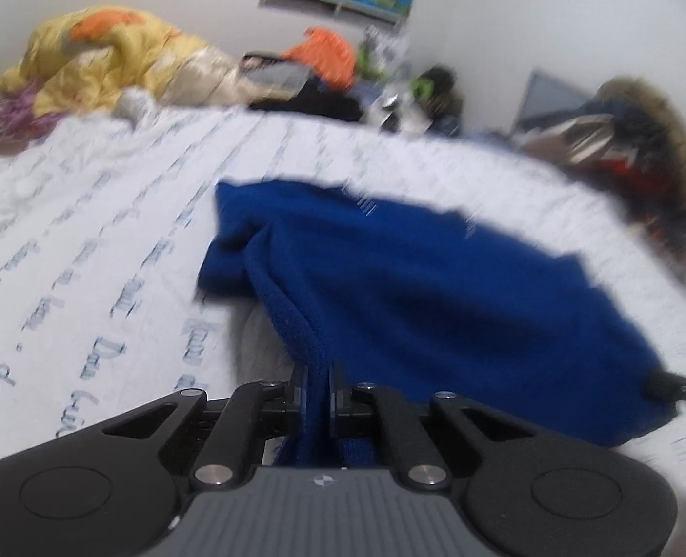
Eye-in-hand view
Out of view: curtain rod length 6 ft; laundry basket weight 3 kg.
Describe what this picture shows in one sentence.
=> A black gripper holds part of a blue cloth lying on a white sheet printed with writing, with piles of fabric in the background.
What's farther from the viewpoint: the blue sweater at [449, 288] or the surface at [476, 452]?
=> blue sweater at [449, 288]
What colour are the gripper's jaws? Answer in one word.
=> Black
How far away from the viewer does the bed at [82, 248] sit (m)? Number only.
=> 0.266
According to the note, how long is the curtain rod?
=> The curtain rod is 6 ft long.
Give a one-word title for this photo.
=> Laundry
